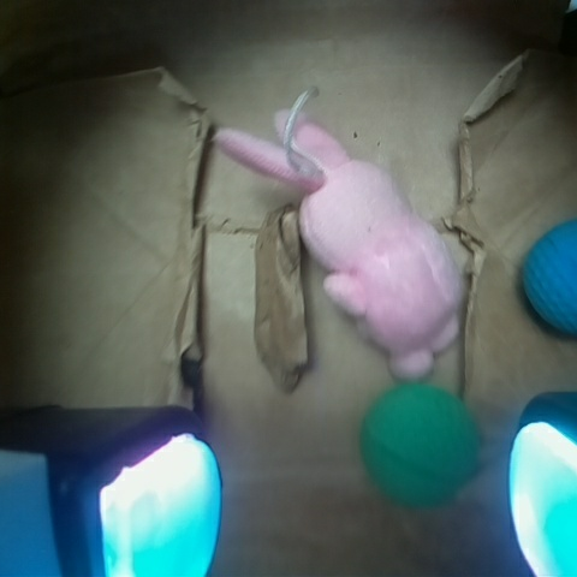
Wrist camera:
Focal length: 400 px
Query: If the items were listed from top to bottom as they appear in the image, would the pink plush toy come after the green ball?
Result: no
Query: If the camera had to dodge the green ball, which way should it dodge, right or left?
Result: left
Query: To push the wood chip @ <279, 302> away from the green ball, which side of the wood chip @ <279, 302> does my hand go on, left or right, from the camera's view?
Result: right
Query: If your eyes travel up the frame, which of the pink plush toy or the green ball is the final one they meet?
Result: the pink plush toy
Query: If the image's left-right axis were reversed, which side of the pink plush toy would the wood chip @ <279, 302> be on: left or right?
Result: right
